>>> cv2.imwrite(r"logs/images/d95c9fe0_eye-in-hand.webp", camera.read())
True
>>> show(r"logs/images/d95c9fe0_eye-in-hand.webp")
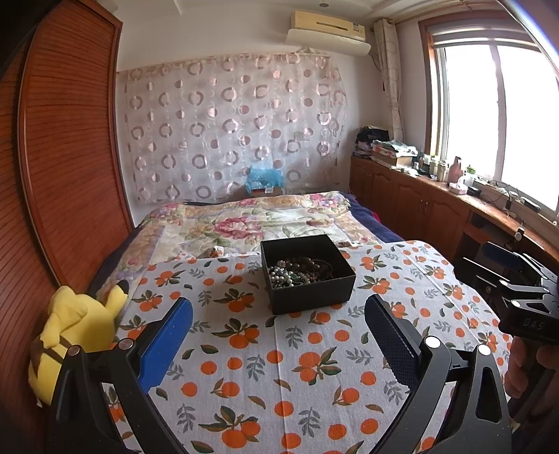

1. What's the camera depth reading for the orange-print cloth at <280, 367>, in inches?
9.2 in
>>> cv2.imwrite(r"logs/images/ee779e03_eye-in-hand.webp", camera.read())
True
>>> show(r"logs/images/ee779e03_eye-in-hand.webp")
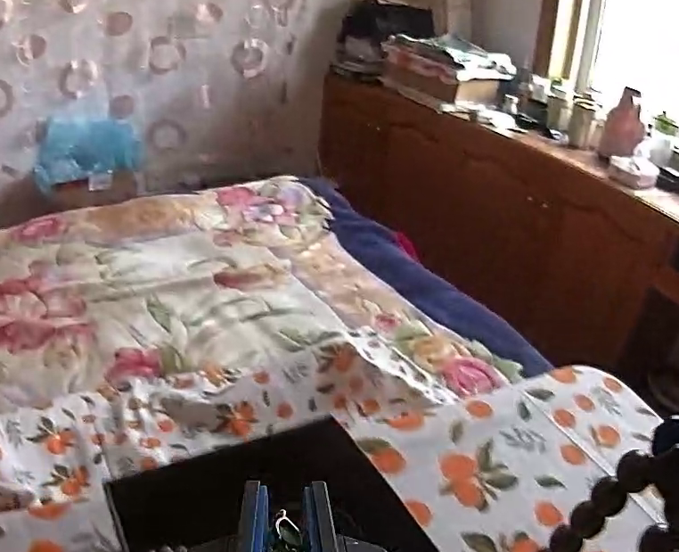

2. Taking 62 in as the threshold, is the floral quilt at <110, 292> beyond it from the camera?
No
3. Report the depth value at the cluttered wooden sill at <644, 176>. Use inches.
49.7 in
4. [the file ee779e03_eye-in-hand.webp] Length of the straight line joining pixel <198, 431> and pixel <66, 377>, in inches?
9.6 in
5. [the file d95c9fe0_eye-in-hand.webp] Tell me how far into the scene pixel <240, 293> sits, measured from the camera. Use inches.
13.6 in
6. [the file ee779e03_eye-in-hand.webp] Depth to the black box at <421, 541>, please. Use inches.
8.9 in
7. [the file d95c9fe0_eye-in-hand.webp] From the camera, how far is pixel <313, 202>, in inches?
57.7 in
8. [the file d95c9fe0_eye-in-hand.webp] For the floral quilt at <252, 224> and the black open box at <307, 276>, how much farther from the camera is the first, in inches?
33.9 in
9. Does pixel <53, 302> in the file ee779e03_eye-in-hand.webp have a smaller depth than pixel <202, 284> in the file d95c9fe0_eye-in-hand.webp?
No
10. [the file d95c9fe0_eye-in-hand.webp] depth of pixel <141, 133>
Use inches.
62.7 in
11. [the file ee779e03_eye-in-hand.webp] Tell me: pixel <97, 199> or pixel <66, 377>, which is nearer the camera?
Pixel <66, 377>
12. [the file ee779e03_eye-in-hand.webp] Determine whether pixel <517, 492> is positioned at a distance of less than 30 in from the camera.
Yes
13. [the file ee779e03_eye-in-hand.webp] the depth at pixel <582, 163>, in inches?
54.6 in
